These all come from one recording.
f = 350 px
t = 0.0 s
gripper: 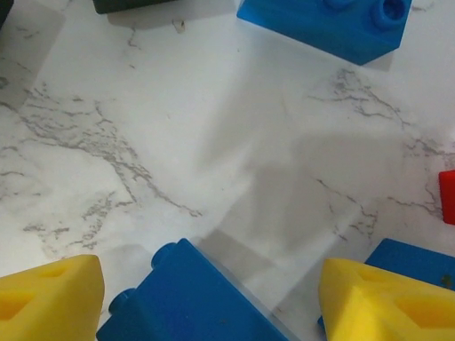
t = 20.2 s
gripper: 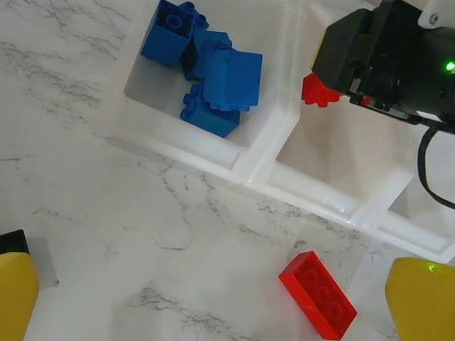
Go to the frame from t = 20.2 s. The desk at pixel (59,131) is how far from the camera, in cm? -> 24.6 cm.
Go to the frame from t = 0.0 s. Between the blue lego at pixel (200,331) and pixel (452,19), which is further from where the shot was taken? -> My answer is pixel (452,19).
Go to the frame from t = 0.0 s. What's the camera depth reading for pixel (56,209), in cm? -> 10.1 cm from the camera.
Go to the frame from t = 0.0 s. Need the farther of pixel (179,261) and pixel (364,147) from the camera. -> Pixel (364,147) sits farther back.
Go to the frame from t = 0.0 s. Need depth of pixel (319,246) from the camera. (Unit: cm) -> The depth is 12.0 cm.
